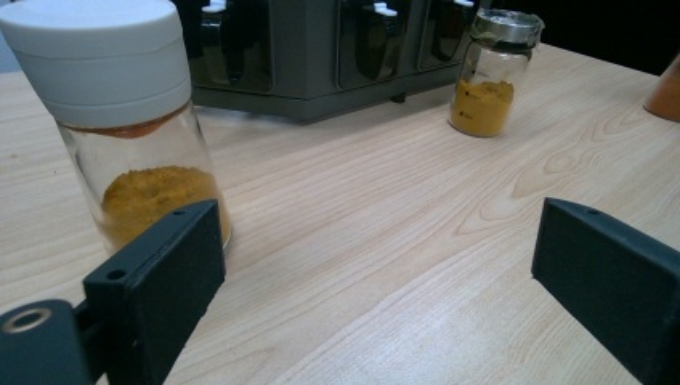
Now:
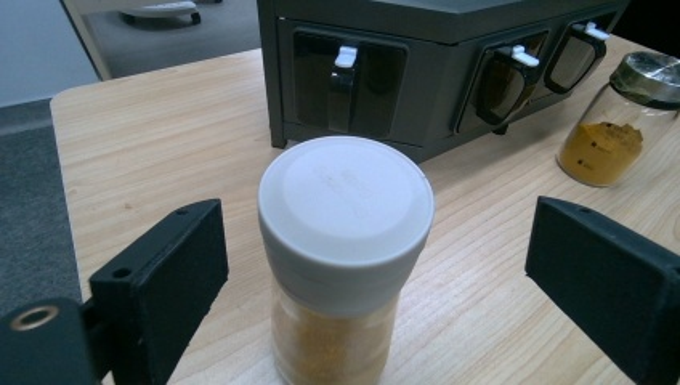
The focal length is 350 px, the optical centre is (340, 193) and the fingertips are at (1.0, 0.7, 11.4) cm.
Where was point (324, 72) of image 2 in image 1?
[194, 28]
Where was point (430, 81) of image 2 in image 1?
[295, 24]
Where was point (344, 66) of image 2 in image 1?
[212, 11]
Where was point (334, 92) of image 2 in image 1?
[208, 46]
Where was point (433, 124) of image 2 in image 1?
[312, 75]
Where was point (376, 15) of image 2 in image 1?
out of view
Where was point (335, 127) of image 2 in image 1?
[215, 79]
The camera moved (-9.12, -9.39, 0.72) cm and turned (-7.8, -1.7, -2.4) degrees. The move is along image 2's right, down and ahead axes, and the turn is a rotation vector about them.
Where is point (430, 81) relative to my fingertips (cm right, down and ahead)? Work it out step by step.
Same point in image 1: (295, 24)
Lens distortion: small
Corrected for the turn = (295, 24) rotated by (7.8, 1.7, 2.4) degrees = (311, -40)
Shift in y = -40 − 81 = -121 px
Pixels from centre = -40 − 193 = -233 px
Depth = (focal length × move down − pixels from centre × move ahead) / shift = (350 × (-9.39) − (-233) × 0.72) / (-121) = (-3286.5 − (-167.76)) / (-121) = -3118.74 / (-121) = 25.8 cm
Right of the camera = (x − centre x) × depth / focal length = (430 − 340) × 25.8 / 350 = 6.6 cm
Down from the camera = (y − centre y) × depth / focal length = (81 − 193) × 25.8 / 350 = -8.3 cm
Offset = (right, down, depth) − fingertips = (6.6, -8.3, 25.8) − (1.0, 0.7, 11.4) = (5.6, -9.0, 14.4) cm
Between the fingers? no
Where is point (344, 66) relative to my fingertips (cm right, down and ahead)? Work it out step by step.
Same point in image 1: (212, 11)
Lens distortion: small
Corrected for the turn = (212, 11) rotated by (7.8, 1.7, 2.4) degrees = (222, -58)
Shift in y = -58 − 66 = -124 px
Pixels from centre = -58 − 193 = -251 px
Depth = (focal length × move down − pixels from centre × move ahead) / shift = (350 × (-9.39) − (-251) × 0.72) / (-124) = (-3286.5 − (-180.72)) / (-124) = -3105.78 / (-124) = 25.0 cm
Right of the camera = (x − centre x) × depth / focal length = (344 − 340) × 25.0 / 350 = 0.3 cm
Down from the camera = (y − centre y) × depth / focal length = (66 − 193) × 25.0 / 350 = -9.1 cm
Offset = (right, down, depth) − fingertips = (0.3, -9.1, 25.0) − (1.0, 0.7, 11.4) = (-0.7, -9.8, 13.6) cm
Between the fingers? no
